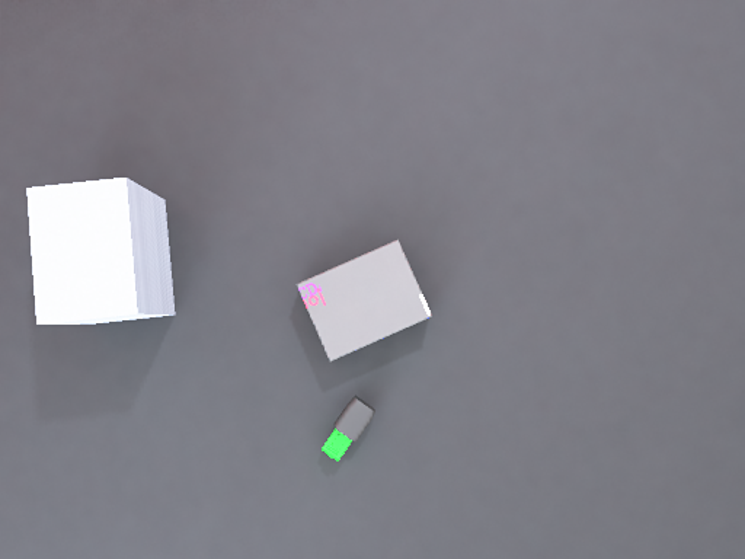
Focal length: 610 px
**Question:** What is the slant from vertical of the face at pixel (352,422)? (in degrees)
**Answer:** 90

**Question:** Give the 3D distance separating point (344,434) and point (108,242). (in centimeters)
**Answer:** 16.3

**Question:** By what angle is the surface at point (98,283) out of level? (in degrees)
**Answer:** 0

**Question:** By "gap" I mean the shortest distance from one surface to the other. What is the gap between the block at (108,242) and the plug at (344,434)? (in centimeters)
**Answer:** 11.4

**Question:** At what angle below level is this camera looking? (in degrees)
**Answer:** 86

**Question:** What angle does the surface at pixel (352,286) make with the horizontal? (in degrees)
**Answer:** 0

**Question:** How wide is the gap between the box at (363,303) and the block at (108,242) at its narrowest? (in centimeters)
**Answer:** 7.6

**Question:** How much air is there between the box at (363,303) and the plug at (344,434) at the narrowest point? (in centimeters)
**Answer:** 2.4

